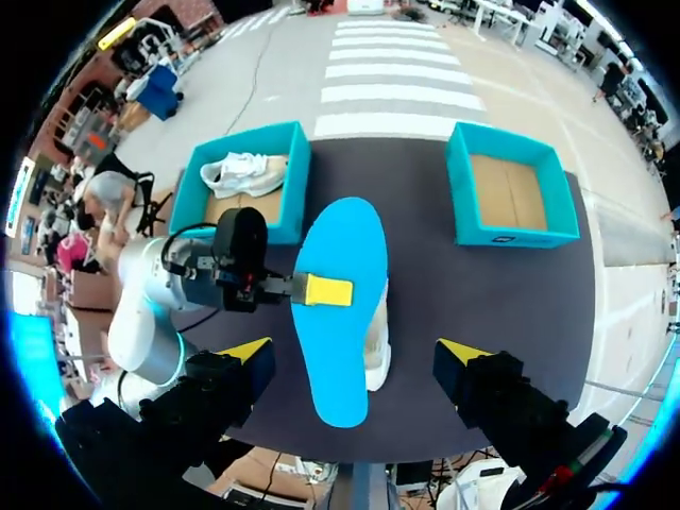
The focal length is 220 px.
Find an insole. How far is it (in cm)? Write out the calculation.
Position in the image: (343, 247)
Endpoints: (292, 304), (372, 316)
Span in pixels = √((372 - 292)² + (316 - 304)²) = 81 px
Physical span ≈ 7.5 cm
Depth = focal length · physical span / span in pixels = 220 · 7.5 / 81 = 20.4 cm
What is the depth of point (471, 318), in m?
0.510
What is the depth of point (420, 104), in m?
1.474
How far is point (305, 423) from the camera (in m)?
0.491
